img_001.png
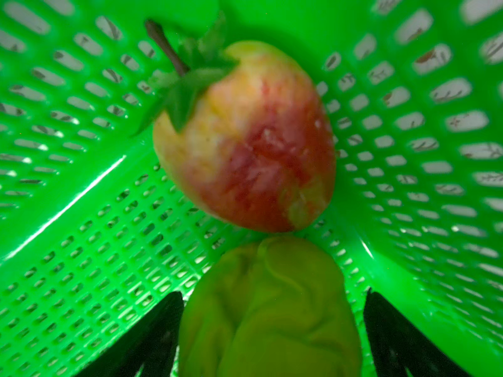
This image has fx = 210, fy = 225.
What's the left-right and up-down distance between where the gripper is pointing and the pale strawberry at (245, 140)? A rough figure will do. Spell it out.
Seven millimetres left, then seventy-one millimetres up
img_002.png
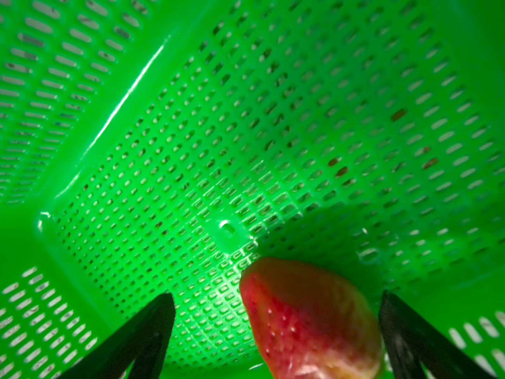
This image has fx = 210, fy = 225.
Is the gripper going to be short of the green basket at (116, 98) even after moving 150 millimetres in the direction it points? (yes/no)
No
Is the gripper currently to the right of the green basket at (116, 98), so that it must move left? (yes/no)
Yes
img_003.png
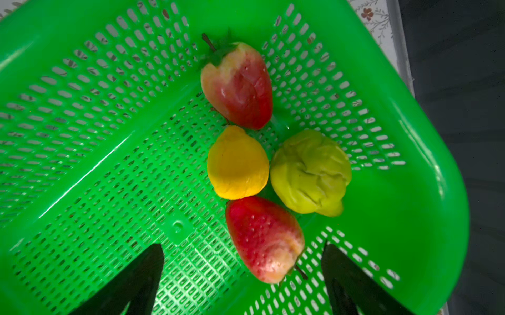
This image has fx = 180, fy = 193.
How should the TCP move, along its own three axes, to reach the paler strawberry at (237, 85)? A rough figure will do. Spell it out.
Three millimetres left, then sixty-nine millimetres up, then ninety millimetres forward
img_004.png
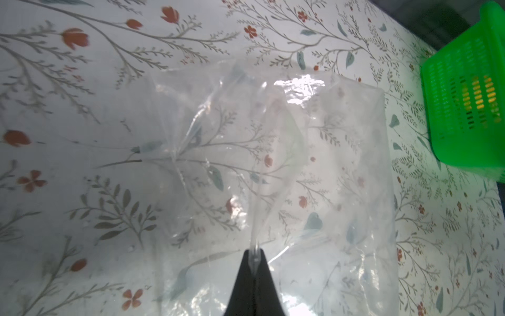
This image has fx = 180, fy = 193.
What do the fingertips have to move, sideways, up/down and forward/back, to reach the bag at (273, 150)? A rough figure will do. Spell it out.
Twenty-three millimetres right, then thirteen millimetres up, then one hundred four millimetres forward
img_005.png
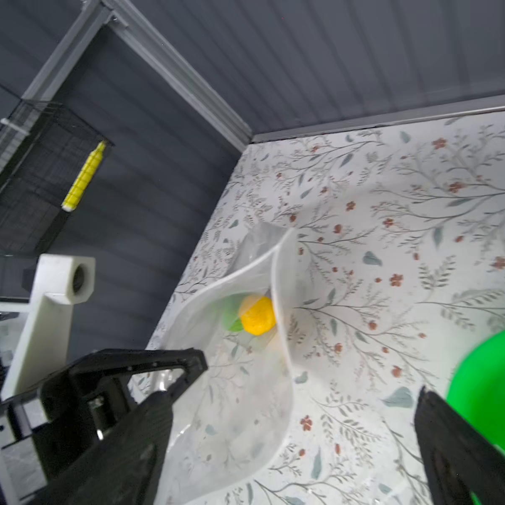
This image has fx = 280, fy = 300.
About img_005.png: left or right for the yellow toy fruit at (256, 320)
Left
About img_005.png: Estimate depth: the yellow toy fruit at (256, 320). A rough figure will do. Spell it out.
Four hundred sixteen millimetres
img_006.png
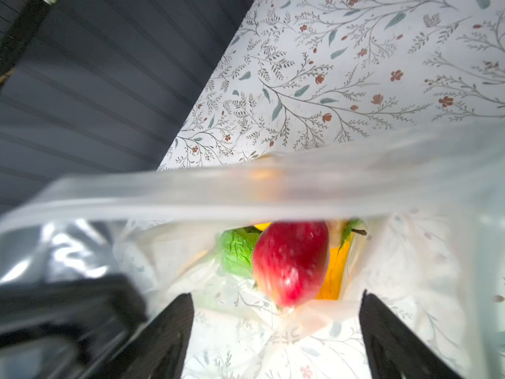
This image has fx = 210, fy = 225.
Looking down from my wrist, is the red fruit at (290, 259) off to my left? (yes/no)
No
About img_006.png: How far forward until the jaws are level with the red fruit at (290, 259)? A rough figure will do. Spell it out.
Forty-nine millimetres
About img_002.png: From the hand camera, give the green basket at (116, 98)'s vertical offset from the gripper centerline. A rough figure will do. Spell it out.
Seventy-three millimetres up
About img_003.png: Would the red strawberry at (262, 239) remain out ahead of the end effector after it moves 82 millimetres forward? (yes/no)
No
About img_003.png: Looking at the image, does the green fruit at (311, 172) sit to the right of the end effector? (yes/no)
Yes
